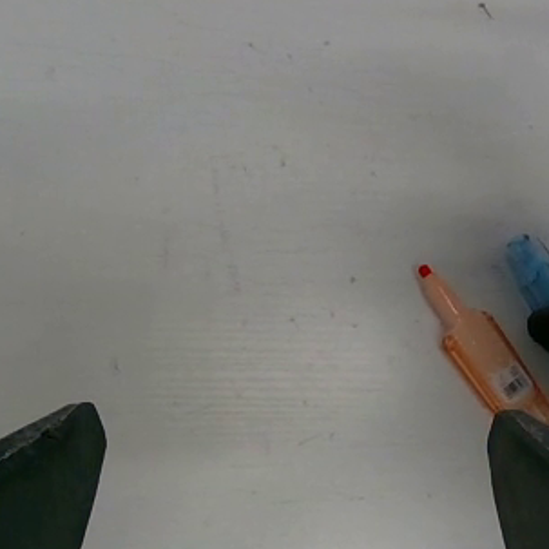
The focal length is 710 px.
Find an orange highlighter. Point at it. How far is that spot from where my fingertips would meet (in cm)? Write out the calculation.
Where the fingertips would meet: pixel (292, 423), depth ~ 14.9 cm
Orange highlighter: pixel (479, 346), depth ~ 32.4 cm
Ahead = object depth - fingertip depth = 32.4 - 14.9 = 17.5 cm
Right of the fingertips ~ 7.9 cm
Down from the fingertips ~ -1.5 cm
Straight-line distance = sqrt(ahead**2 + right**2 + down**2) = sqrt(17.5**2 + 7.9**2 + (-1.5)**2) = 19.3 cm
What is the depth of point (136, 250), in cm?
31.1
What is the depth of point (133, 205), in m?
0.313
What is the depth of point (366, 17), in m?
0.352
